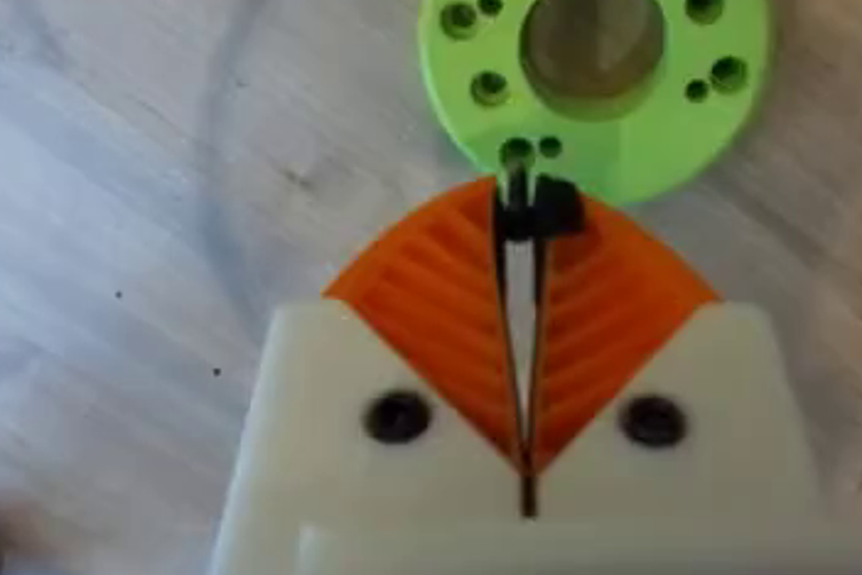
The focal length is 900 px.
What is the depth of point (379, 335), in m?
0.16
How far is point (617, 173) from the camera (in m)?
0.24
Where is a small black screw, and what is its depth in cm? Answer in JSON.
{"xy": [401, 409], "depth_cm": 14.2}
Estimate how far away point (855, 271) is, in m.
0.27
